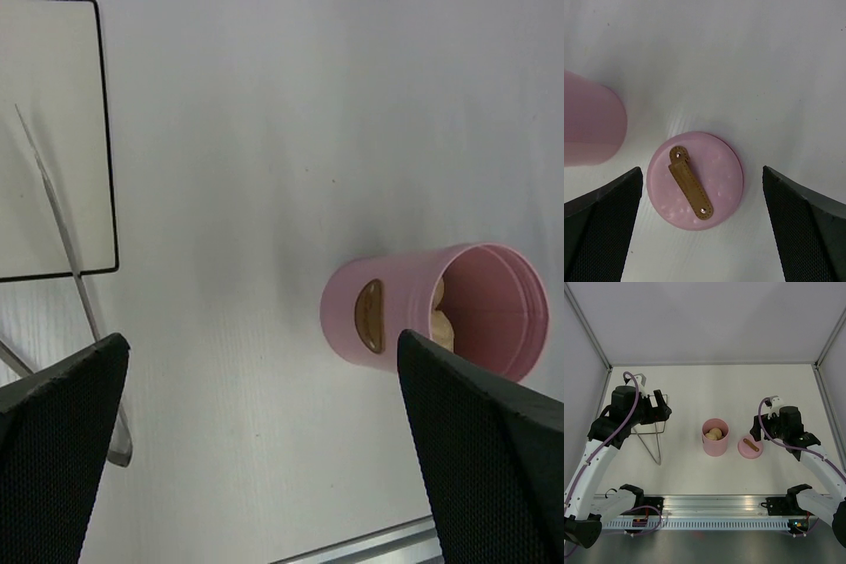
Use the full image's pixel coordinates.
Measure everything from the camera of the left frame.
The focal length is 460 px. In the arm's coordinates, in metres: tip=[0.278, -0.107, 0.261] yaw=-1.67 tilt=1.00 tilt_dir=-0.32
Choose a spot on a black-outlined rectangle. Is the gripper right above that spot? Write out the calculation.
Black-outlined rectangle: pixel (108, 145)
Spot straight below the gripper: (165, 329)
Error right in the image ~ -0.048 m
Error up in the image ~ 0.150 m
Image right, in the arm's axes = (cos(yaw), sin(yaw)) = (cos(-1.67), sin(-1.67)) = (-0.099, -0.995)
Image up, in the arm's axes = (-sin(yaw), cos(yaw)) = (0.995, -0.099)
Move = error right * image right + error up * image up = -0.048 * (-0.099, -0.995) + 0.150 * (0.995, -0.099) = (0.154, 0.033) m
New position = tip + move = (0.278, -0.107) + (0.154, 0.033) = (0.432, -0.074) m
Distance to move = sqrt(0.154**2 + 0.033**2) = 0.157 m
Lined up (within 0.02 m)? 0.157 >= 0.02, so no
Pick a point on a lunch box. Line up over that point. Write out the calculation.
Lunch box: pixel (409, 318)
Spot straight below the gripper: (165, 329)
Error right in the image ~ 0.147 m
Error up in the image ~ 0.009 m
Image right, in the arm's axes = (cos(yaw), sin(yaw)) = (cos(-1.67), sin(-1.67)) = (-0.099, -0.995)
Image up, in the arm's axes = (-sin(yaw), cos(yaw)) = (0.995, -0.099)
Move = error right * image right + error up * image up = 0.147 * (-0.099, -0.995) + 0.009 * (0.995, -0.099) = (-0.006, -0.147) m
New position = tip + move = (0.278, -0.107) + (-0.006, -0.147) = (0.272, -0.254) m
Distance to move = sqrt((-0.006)**2 + (-0.147)**2) = 0.147 m
Lined up to begin with (within 0.02 m)? 0.147 >= 0.02, so no
